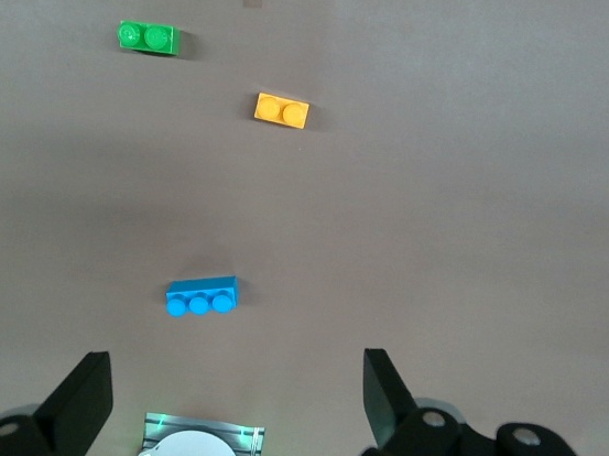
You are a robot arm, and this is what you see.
**How far must the fingertips go to be at the block at (203, 295) in cm? No need to be exact.**
roughly 44cm

**Estimate the straight-line distance from the gripper tips to the green two-stud brick. (in cm) No need to be exact.**
roughly 43cm

